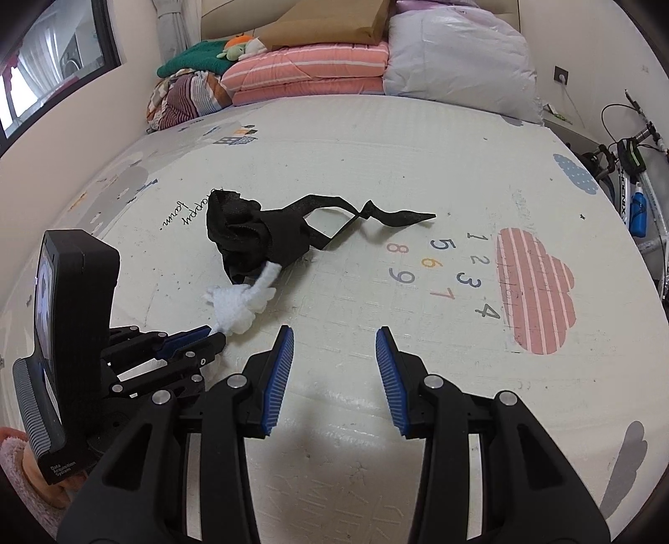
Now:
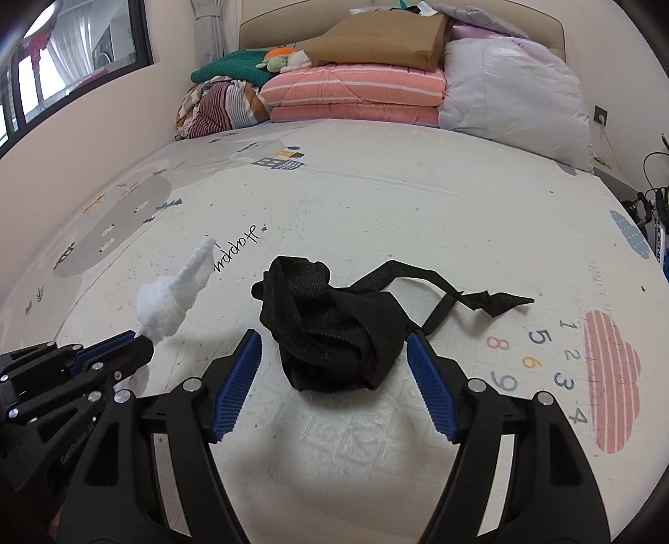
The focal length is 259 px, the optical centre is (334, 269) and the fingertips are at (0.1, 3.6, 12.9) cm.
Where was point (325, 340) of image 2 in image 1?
[239, 232]
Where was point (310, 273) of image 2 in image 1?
[236, 198]
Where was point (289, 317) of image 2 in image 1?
[220, 224]
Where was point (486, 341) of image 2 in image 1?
[387, 247]
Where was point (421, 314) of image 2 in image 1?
[332, 230]
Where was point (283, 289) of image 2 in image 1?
[218, 210]
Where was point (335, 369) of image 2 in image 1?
[247, 251]
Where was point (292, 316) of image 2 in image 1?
[222, 224]
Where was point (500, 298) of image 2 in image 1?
[402, 215]
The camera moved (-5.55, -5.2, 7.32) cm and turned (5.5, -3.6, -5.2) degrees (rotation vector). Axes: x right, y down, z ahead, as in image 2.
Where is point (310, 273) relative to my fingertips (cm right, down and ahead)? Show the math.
In image 1: (236, 198)
Lens distortion: too large to triangulate
Depth ≈ 15.1 cm
Right of the camera = (x - centre x) × depth / focal length = (310 - 334) × 15.1 / 259 = -1.4 cm
Down from the camera = (y - centre y) × depth / focal length = (273 - 269) × 15.1 / 259 = 0.2 cm
From the fingertips = (right, down, depth) - fingertips = (-1.4, 0.2, 15.1) - (0.1, 3.6, 12.9) = (-1.5, -3.4, 2.2) cm
Between the fingers? no
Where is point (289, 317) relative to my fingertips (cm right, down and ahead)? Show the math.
In image 1: (220, 224)
Lens distortion: too large to triangulate
Depth ≈ 12.2 cm
Right of the camera = (x - centre x) × depth / focal length = (289 - 334) × 12.2 / 259 = -2.1 cm
Down from the camera = (y - centre y) × depth / focal length = (317 - 269) × 12.2 / 259 = 2.3 cm
From the fingertips = (right, down, depth) - fingertips = (-2.1, 2.3, 12.2) - (0.1, 3.6, 12.9) = (-2.2, -1.3, -0.7) cm
Between the fingers? maybe
